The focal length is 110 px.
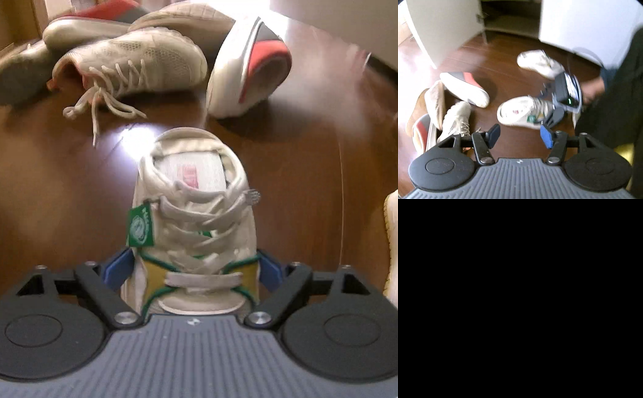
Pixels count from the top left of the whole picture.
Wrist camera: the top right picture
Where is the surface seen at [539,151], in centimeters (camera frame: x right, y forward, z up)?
(6.2, 37.1, -18.0)

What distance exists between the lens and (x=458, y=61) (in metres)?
0.62

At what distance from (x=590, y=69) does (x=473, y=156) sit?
2.475 feet

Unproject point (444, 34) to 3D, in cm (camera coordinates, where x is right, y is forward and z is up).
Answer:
(-36.7, 38.1, 31.0)

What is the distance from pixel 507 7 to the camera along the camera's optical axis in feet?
2.23

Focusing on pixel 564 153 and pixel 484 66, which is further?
pixel 484 66

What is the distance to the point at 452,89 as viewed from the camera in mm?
423

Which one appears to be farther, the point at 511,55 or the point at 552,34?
the point at 511,55

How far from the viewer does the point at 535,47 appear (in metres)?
0.69

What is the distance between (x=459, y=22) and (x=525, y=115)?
55.7cm

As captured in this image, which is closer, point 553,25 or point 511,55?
point 553,25

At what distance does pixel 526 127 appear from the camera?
0.42 m

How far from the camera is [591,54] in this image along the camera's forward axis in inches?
17.61

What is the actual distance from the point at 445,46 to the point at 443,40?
0.126 feet

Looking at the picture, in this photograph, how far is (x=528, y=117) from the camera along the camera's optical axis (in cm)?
36.1

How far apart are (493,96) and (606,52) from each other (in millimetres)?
562

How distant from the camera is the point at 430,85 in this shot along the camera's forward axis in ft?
1.74
